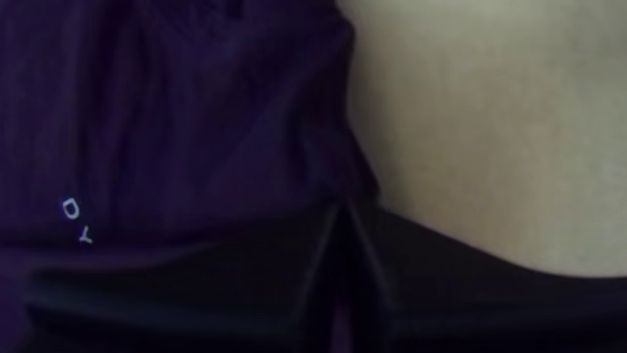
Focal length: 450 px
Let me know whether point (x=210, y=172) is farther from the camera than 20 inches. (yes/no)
no
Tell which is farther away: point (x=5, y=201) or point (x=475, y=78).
point (x=5, y=201)
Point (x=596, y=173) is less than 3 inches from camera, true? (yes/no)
no
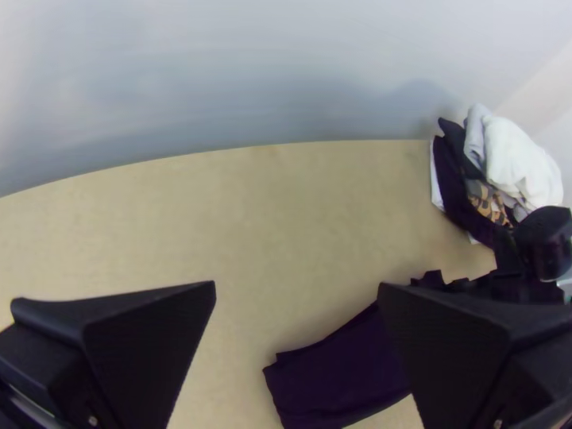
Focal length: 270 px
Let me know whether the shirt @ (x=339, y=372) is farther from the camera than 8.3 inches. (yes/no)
yes
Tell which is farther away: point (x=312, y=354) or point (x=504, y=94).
point (x=504, y=94)
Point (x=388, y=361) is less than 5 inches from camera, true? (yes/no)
no
